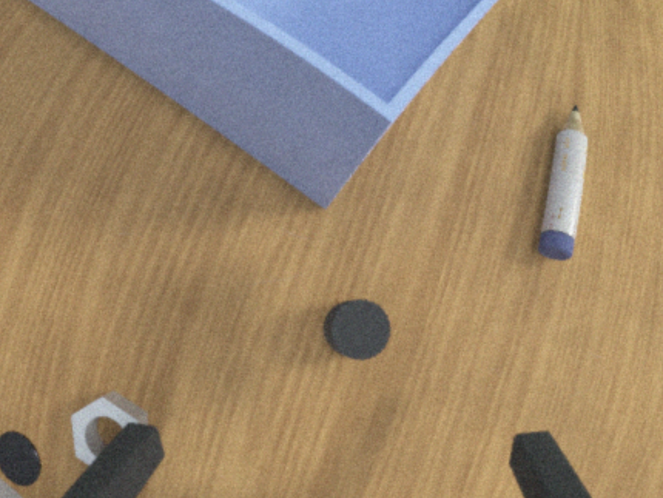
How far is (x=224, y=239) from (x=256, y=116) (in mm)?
49

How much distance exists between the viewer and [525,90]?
19.0cm

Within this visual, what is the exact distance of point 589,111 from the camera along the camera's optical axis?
0.198 metres

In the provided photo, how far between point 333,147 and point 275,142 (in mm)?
30

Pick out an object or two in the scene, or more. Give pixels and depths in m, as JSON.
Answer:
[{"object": "marker", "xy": [565, 190], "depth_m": 0.168}, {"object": "nut", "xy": [90, 430], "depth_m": 0.124}, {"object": "coin", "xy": [17, 458], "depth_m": 0.120}, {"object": "cap", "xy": [356, 329], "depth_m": 0.139}]

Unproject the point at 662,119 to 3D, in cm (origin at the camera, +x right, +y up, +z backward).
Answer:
(22.2, 9.6, -21.6)

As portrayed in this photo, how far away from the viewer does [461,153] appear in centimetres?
17.6

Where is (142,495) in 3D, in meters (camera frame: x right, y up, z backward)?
(-0.075, -0.091, -0.130)

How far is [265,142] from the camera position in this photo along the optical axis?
0.452 ft

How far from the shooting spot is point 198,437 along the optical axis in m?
0.138

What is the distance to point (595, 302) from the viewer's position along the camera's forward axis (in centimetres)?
18.0

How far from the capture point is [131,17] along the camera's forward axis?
11.1cm

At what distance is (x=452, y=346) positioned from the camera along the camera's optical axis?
162 millimetres

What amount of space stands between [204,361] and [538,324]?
0.143m
